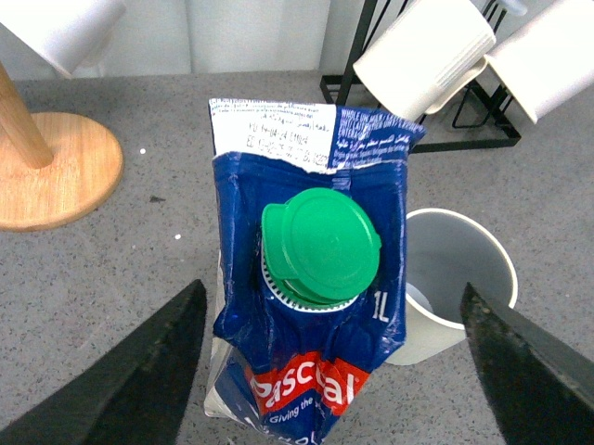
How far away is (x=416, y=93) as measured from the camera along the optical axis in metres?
0.321

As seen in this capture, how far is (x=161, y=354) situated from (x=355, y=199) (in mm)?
65

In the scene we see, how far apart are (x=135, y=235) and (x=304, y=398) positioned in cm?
24.1

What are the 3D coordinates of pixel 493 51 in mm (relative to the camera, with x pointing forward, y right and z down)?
(370, 199, -178)

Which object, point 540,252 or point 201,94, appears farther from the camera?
point 201,94

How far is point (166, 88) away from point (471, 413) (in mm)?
427

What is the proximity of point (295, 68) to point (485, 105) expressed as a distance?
0.858 ft

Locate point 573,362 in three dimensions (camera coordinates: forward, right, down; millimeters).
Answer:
(70, 53, 26)

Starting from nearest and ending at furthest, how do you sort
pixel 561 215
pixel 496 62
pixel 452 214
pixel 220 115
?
1. pixel 220 115
2. pixel 452 214
3. pixel 496 62
4. pixel 561 215

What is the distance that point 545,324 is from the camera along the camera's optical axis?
319mm

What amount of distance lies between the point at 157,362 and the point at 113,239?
0.841ft

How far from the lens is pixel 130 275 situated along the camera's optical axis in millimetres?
282

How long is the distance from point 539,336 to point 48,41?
0.290 metres

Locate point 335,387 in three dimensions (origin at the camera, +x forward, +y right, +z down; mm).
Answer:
(104, 11, 45)

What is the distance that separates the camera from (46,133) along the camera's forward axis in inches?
13.11

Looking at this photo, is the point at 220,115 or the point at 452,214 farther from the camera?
the point at 452,214

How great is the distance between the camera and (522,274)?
0.346 m

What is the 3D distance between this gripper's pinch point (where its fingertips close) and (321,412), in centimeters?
3.7

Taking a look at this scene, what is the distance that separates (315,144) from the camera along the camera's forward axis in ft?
0.348

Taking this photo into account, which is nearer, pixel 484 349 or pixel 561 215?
pixel 484 349

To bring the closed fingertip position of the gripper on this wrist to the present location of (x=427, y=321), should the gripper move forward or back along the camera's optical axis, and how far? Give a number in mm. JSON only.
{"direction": "forward", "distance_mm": 96}

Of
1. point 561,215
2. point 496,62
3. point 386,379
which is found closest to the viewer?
point 386,379

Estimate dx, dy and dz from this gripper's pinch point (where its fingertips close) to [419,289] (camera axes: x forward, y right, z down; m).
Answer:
(0.202, 0.091, 0.032)

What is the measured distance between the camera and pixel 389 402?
0.851 feet

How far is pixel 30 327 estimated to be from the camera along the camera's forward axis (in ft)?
0.818

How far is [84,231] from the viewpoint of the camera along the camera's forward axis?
298 millimetres

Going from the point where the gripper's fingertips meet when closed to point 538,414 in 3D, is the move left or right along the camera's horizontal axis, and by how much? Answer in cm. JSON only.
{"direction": "right", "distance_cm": 3.8}
